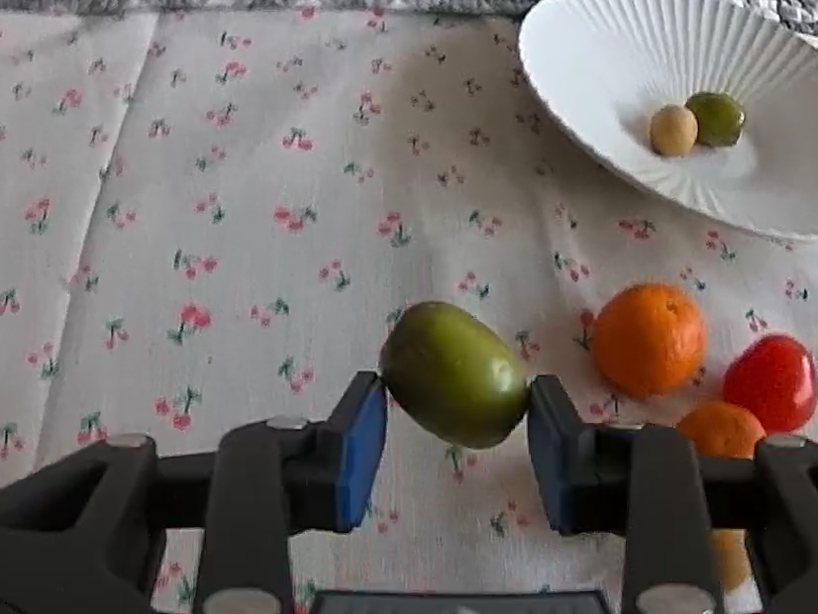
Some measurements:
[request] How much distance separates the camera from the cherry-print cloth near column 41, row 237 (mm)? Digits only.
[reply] 273
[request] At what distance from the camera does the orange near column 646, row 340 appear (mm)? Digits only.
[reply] 252
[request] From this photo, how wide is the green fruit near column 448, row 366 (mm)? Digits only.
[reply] 32
